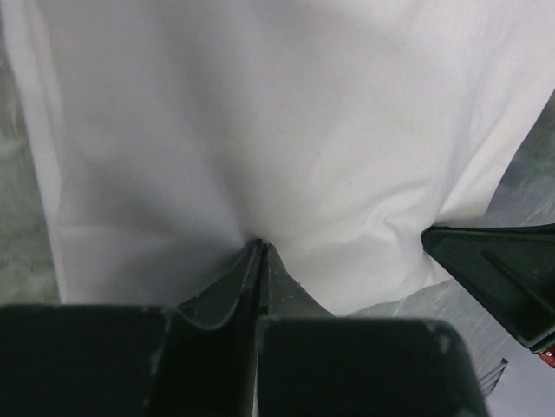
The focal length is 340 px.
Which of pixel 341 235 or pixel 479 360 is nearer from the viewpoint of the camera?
pixel 341 235

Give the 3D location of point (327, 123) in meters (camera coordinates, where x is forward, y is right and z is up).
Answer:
(0.143, 0.022, 0.037)

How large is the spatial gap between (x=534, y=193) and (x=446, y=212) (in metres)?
0.206

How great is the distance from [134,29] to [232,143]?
0.046 m

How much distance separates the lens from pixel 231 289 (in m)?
0.092

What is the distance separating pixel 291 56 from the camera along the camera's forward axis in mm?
122

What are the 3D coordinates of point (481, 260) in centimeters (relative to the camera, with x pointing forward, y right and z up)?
(20.3, 12.4, -3.0)

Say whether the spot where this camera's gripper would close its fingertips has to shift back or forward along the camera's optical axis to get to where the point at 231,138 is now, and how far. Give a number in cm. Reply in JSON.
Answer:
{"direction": "back", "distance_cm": 2.6}

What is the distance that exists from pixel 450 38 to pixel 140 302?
0.593ft

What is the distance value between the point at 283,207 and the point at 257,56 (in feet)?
0.202

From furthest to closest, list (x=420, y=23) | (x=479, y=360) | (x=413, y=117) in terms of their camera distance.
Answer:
(x=479, y=360), (x=413, y=117), (x=420, y=23)

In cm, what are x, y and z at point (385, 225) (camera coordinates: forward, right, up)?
(19.1, 6.2, -0.8)

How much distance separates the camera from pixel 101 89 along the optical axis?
9.7 cm

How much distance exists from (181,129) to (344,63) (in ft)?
0.230

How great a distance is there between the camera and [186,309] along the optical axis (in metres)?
0.077

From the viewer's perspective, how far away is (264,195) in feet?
0.464

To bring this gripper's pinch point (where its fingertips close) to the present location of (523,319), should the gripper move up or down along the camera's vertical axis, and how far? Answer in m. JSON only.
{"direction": "down", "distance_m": 0.044}

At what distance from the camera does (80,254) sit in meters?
0.113

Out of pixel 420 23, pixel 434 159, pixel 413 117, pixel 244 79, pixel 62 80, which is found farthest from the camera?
pixel 434 159

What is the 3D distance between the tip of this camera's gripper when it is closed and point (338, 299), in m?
0.075

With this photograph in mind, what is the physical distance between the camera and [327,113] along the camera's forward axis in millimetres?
141

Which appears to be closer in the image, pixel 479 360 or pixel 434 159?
pixel 434 159

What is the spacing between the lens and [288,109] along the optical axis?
13.1 cm

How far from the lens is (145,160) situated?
0.363 ft

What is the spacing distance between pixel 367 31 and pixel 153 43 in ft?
0.270

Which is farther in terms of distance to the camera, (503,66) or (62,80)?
(503,66)

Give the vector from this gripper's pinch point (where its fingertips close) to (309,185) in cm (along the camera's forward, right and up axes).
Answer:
(0.1, 2.0, 2.9)
